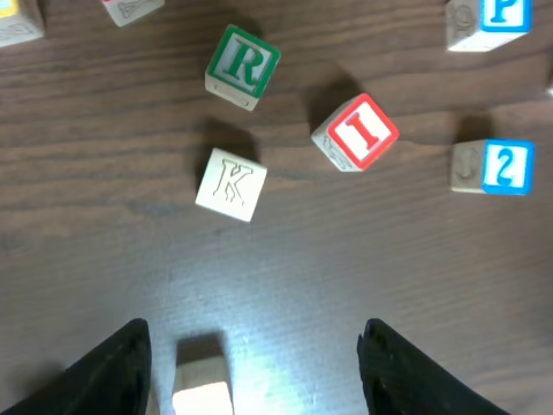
> Relative to the yellow-faced cube at (2, 22), is the gripper on the left side? Return a boolean.
False
> Considering the location of the yellow-faced cube at (2, 22), what displacement along the camera's left/right, up/down and forward/back would the green-lettered cube at (245, 58) need to reach it? In cm, please. Use signs: + is right and down and forward.
(-11.5, -1.3, -1.1)
